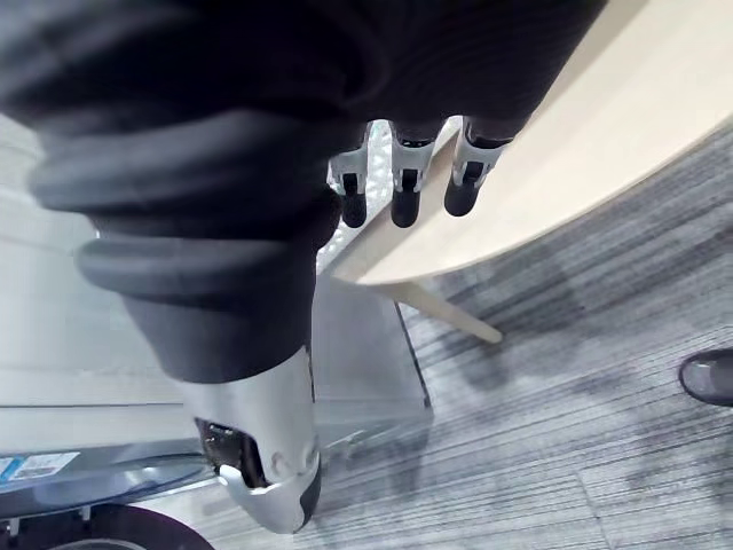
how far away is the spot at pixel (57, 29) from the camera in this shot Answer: 0.034 m from the camera.
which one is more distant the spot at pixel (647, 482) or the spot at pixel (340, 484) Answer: The spot at pixel (340, 484), by depth.
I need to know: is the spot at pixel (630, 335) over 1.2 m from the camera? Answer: No
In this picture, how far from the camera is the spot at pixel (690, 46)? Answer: Its depth is about 0.158 m.
